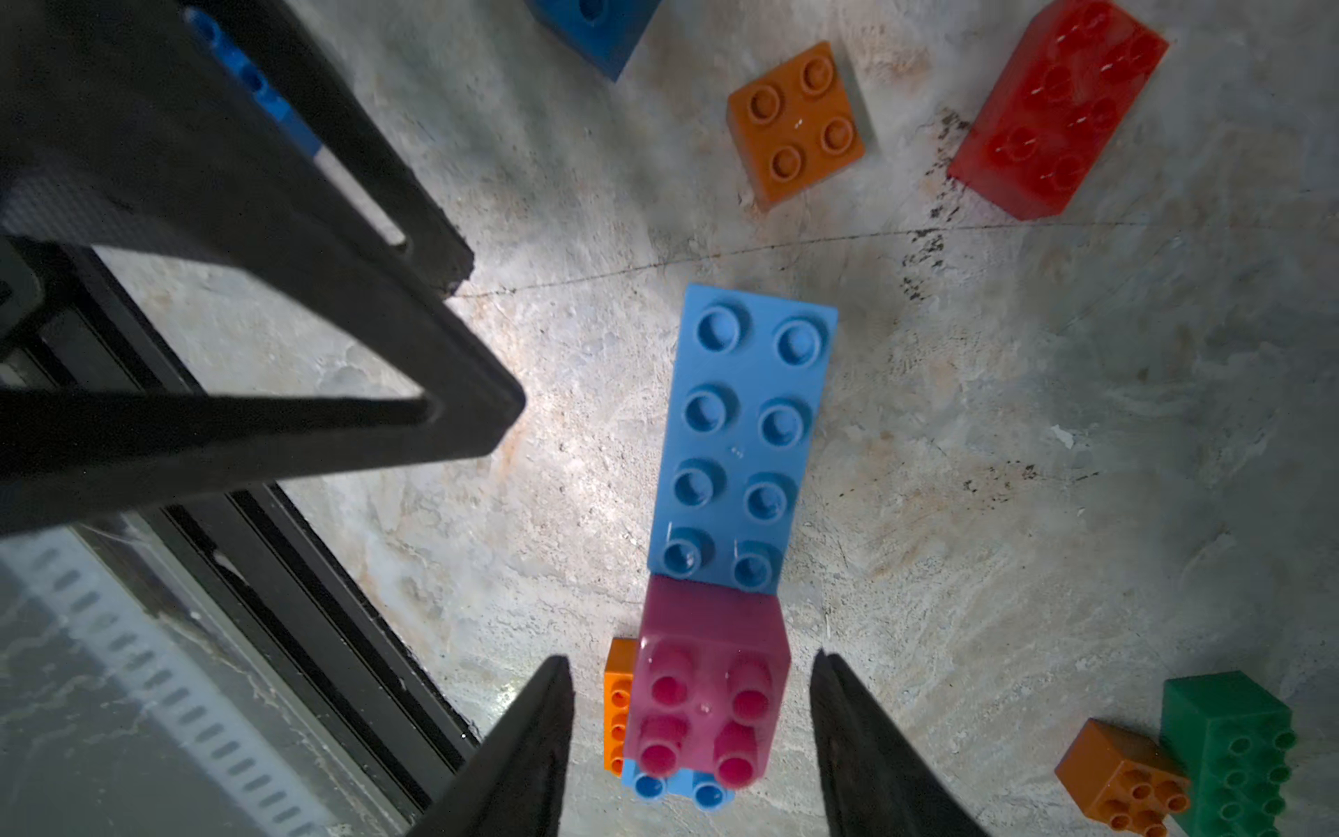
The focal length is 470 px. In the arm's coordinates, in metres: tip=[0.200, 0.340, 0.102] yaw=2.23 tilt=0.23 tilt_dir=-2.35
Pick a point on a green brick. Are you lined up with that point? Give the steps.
Green brick: at (1224, 745)
Spot straight below the gripper: (681, 674)
Gap right in the image ≈ 0.218 m
Gap up in the image ≈ -0.091 m
Image right, in the arm's axes = (cos(yaw), sin(yaw)) = (cos(2.23), sin(2.23)) = (-0.612, 0.790)
Image up, in the arm's axes = (-sin(yaw), cos(yaw)) = (-0.790, -0.612)
Move = gap right * image right + gap up * image up = 0.218 * (-0.612, 0.790) + (-0.091) * (-0.790, -0.612) = (-0.062, 0.228) m
New position = tip + move = (0.200, 0.340) + (-0.062, 0.228) = (0.138, 0.568) m
Length of the move = sqrt((-0.062)^2 + 0.228^2) = 0.236 m
Lined up (within 0.02 m)? 0.236 >= 0.02, so no
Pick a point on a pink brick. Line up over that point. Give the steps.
Pink brick: at (709, 688)
Spot straight below the gripper: (681, 674)
Gap right in the image ≈ 0.006 m
Gap up in the image ≈ -0.003 m
Image right, in the arm's axes = (cos(yaw), sin(yaw)) = (cos(2.23), sin(2.23)) = (-0.612, 0.790)
Image up, in the arm's axes = (-sin(yaw), cos(yaw)) = (-0.790, -0.612)
Move = gap right * image right + gap up * image up = 0.006 * (-0.612, 0.790) + (-0.003) * (-0.790, -0.612) = (-0.001, 0.007) m
New position = tip + move = (0.200, 0.340) + (-0.001, 0.007) = (0.199, 0.347) m
Length of the move = sqrt((-0.001)^2 + 0.007^2) = 0.007 m
Lined up already (within 0.02 m)? 0.007 < 0.02, so yes
